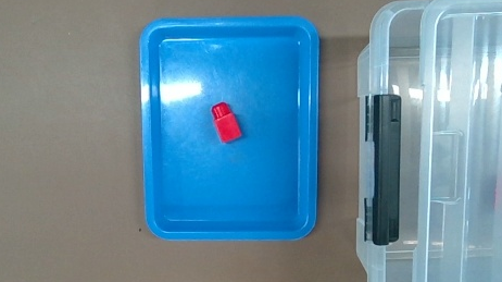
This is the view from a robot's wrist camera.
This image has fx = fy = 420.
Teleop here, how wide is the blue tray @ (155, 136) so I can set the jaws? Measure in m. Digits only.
0.265
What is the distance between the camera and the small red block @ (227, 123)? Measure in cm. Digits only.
62.9
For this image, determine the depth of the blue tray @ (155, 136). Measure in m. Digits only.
0.652
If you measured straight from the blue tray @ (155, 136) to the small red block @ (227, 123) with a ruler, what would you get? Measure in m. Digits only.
0.115
